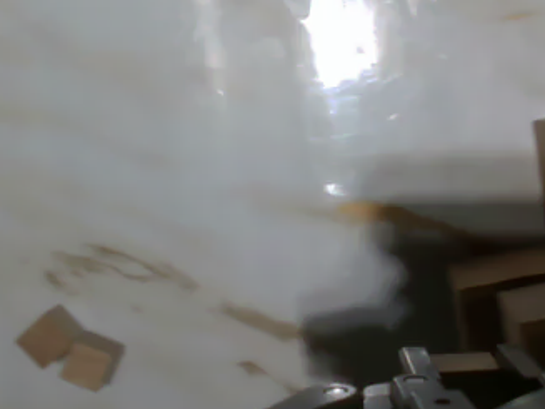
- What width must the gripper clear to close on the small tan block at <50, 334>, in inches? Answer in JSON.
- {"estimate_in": 1}
